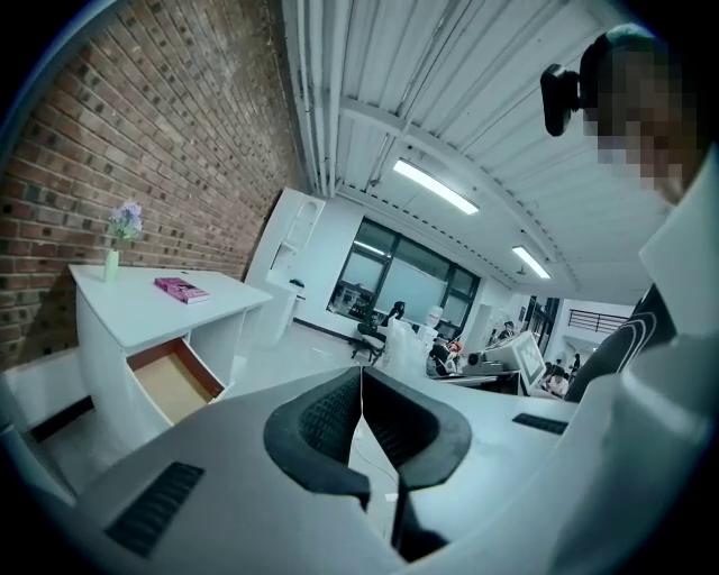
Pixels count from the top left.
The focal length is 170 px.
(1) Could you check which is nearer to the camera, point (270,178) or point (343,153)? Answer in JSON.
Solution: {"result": "point (270,178)"}
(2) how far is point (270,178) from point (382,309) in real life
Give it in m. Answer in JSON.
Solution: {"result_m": 3.32}
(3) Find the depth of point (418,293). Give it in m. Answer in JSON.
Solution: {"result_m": 4.09}
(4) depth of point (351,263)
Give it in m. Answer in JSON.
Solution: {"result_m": 3.81}
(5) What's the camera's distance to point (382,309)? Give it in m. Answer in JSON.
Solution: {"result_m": 3.93}
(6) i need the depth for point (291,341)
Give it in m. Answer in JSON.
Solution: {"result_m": 2.48}
